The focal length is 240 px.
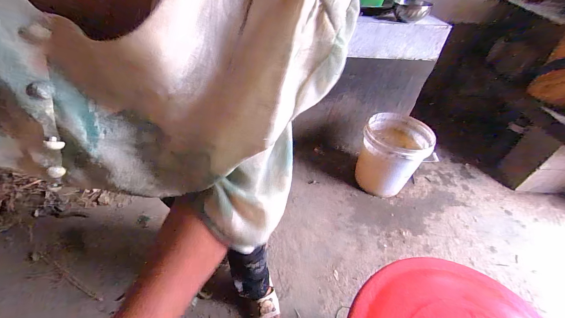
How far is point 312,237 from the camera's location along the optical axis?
3.714 ft

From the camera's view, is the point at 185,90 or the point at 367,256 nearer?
the point at 185,90

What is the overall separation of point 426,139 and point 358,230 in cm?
54.5

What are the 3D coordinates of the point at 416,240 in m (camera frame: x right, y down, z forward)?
(0.624, 0.380, 1.127)

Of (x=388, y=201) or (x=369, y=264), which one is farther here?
(x=388, y=201)

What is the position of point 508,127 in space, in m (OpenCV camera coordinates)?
(1.283, -0.180, 1.376)

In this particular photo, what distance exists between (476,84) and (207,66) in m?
1.327

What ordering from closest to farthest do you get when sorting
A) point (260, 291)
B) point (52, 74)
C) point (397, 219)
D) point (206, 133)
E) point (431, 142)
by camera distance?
1. point (52, 74)
2. point (206, 133)
3. point (260, 291)
4. point (431, 142)
5. point (397, 219)

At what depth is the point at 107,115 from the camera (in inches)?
6.91

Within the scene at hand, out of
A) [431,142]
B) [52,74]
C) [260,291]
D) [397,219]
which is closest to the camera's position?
[52,74]

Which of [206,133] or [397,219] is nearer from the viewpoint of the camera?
[206,133]

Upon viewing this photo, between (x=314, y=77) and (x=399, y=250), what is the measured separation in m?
1.144

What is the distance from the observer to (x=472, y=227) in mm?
1208

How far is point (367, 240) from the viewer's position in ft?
3.766

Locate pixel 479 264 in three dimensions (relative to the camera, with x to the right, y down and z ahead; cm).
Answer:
(86.5, 46.4, 106.6)

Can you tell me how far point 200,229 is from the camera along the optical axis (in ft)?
0.782

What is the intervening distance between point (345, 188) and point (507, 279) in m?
0.798

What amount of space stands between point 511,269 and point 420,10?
1.258 m

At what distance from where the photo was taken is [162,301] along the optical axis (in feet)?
0.696

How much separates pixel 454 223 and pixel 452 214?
0.075 metres

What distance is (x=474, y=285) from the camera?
1.651ft

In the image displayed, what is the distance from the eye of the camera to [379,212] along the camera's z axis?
1.293 m

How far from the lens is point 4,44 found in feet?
0.404
